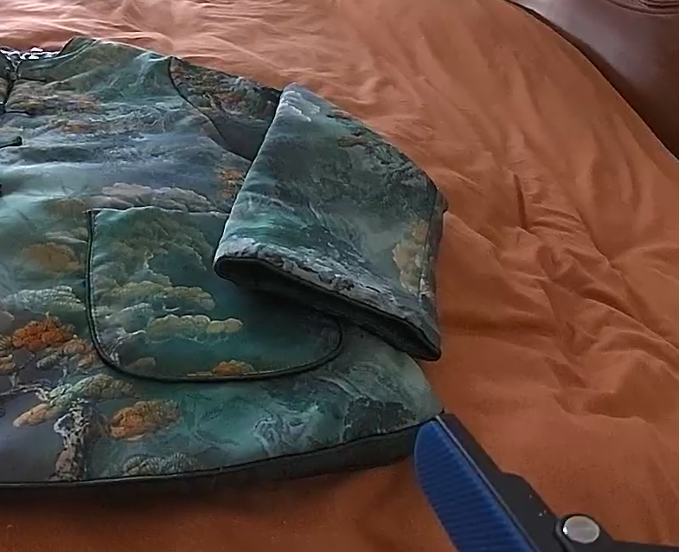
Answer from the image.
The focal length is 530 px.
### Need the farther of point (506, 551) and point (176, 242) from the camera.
Point (176, 242).

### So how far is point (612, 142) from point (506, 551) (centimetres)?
About 83.2 centimeters.

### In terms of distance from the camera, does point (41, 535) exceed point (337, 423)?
No.

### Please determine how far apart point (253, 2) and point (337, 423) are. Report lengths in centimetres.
About 113.1 centimeters.

